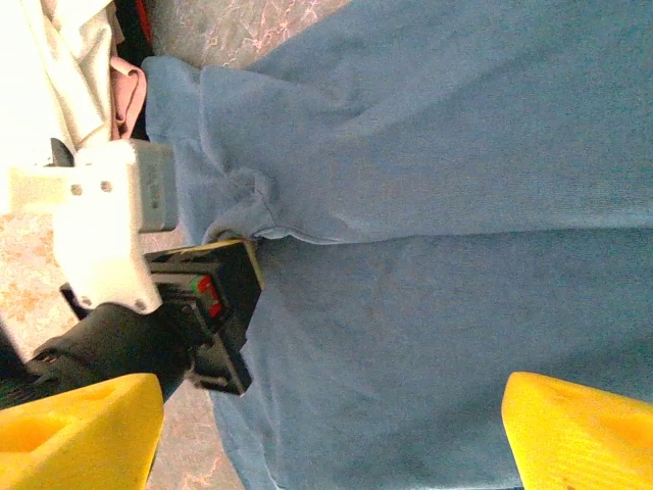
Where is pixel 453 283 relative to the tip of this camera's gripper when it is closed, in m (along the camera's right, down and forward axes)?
(0.059, -0.015, 0.099)

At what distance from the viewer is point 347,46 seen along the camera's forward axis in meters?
0.213

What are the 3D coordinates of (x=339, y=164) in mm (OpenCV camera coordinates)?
(5, -44, 231)

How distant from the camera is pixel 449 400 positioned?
20.4cm

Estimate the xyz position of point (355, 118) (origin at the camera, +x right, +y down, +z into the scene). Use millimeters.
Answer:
(14, -67, 218)

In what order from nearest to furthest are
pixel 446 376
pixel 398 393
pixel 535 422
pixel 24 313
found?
1. pixel 535 422
2. pixel 446 376
3. pixel 398 393
4. pixel 24 313

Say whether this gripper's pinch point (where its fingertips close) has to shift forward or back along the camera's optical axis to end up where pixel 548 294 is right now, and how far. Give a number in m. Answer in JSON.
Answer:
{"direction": "forward", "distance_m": 0.070}

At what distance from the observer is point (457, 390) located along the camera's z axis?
20.0 centimetres

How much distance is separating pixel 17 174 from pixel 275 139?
0.144m

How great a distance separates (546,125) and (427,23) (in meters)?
0.072

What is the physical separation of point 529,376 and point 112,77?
371mm

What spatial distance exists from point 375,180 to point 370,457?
17.4 cm

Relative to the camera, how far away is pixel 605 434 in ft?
0.210

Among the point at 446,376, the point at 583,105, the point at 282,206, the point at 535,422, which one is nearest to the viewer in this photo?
the point at 535,422

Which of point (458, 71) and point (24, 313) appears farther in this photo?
point (24, 313)

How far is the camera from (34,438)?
0.237ft

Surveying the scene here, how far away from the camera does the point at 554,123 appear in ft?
0.499

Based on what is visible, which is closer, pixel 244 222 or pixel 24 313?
pixel 244 222

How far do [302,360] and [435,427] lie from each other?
10.5cm

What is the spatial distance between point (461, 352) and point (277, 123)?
0.179 meters

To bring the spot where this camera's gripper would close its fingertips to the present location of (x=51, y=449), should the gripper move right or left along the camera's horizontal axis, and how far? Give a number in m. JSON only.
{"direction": "left", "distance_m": 0.043}

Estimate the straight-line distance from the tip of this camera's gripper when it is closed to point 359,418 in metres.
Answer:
0.178

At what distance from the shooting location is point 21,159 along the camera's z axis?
335 millimetres

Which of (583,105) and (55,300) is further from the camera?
(55,300)

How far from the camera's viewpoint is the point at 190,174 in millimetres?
348

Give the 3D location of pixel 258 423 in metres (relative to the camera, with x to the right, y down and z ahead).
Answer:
(-0.062, 0.156, 0.341)

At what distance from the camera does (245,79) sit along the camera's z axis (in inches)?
10.89
